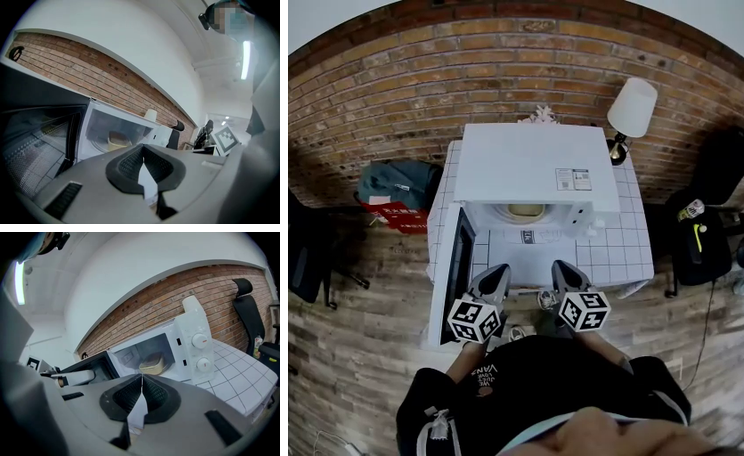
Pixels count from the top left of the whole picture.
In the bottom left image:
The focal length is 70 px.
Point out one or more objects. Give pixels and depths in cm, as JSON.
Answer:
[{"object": "container", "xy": [152, 363], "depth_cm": 30.0}]

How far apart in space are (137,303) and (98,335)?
0.863 meters

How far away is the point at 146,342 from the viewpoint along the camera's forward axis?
52.7 cm

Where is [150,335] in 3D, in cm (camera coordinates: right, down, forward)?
(3.3, -2.3, 22.6)

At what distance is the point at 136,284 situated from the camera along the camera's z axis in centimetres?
48.2

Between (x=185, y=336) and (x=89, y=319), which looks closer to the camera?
(x=185, y=336)

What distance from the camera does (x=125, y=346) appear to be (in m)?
0.280

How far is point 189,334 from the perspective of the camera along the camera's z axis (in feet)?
0.496

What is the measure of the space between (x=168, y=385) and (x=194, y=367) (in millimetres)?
164

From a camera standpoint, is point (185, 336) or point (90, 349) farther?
point (90, 349)

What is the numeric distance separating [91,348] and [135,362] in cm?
129.7

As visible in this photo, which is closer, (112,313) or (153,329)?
(153,329)

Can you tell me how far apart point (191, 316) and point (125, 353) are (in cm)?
43.1

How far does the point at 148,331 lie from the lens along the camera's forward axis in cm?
22.4

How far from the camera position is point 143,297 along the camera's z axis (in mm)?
620

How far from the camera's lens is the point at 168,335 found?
0.204m

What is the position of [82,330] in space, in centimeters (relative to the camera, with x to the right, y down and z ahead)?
(-112.4, -23.5, 100.7)

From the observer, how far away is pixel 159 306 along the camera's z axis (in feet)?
1.925
